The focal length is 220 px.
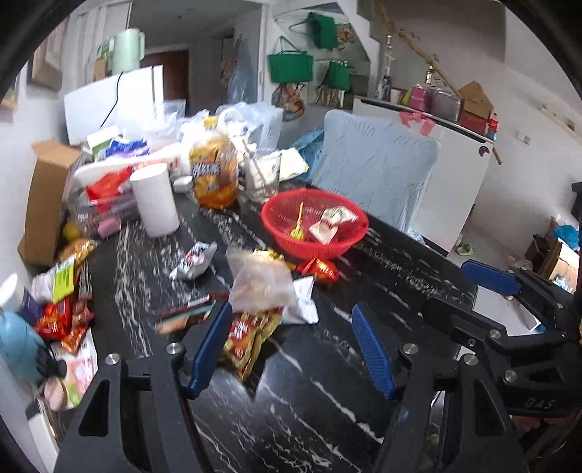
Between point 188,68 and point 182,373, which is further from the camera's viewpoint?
point 188,68

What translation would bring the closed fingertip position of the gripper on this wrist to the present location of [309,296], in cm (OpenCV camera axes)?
(2.6, 3.2, 16.1)

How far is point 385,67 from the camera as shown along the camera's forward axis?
1.41 m

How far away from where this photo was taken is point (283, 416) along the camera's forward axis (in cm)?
17.9

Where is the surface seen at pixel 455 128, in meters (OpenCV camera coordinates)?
(1.112, -0.795, 1.038)

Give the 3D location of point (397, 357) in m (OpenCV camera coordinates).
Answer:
(0.040, 0.041, 0.068)

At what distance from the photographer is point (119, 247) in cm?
35.9

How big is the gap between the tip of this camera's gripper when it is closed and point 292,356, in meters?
0.14

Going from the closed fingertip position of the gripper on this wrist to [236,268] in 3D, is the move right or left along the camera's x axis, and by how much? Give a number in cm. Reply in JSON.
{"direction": "left", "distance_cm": 5.7}

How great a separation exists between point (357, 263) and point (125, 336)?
37.6cm

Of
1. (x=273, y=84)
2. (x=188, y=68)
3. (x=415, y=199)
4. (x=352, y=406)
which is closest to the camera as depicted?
(x=352, y=406)

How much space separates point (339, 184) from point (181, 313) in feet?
2.27

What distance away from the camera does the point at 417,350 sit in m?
0.07

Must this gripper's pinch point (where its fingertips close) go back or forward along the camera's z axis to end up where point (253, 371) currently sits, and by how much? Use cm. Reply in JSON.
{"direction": "forward", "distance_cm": 8.7}

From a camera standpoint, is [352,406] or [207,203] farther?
[207,203]

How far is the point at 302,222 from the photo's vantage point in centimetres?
44.4

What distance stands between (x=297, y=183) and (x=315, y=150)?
1259 mm

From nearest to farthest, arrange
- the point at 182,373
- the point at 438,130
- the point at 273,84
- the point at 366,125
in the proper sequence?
the point at 182,373, the point at 366,125, the point at 438,130, the point at 273,84

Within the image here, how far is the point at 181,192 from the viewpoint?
0.54 meters

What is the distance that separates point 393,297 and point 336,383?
0.16 meters

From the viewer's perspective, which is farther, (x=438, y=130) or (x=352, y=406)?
(x=438, y=130)

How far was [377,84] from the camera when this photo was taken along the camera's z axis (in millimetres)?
1390

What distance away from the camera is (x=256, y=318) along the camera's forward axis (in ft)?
0.73

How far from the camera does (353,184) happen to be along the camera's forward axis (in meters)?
0.73

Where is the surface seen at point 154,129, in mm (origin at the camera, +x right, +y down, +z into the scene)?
(-435, -375, 550)

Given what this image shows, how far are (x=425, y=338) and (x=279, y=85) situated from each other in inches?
88.85

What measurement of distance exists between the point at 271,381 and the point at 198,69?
390.2 cm
